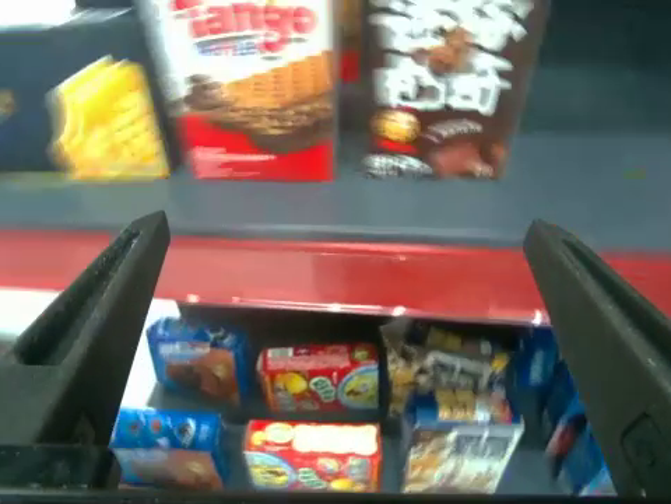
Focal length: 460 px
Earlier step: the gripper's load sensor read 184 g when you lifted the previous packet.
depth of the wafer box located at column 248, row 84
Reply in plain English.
Around 267 mm.

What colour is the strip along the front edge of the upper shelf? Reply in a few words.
Bright red

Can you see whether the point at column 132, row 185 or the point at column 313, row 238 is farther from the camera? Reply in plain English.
It would be the point at column 132, row 185.

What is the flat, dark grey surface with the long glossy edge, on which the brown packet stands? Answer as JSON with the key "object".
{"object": "shelf"}

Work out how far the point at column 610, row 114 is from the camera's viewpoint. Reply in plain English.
About 385 mm.

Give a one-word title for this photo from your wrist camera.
Snacks

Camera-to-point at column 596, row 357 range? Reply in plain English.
It's 96 mm away.

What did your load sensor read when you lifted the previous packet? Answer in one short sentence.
The load sensor read 184 g.

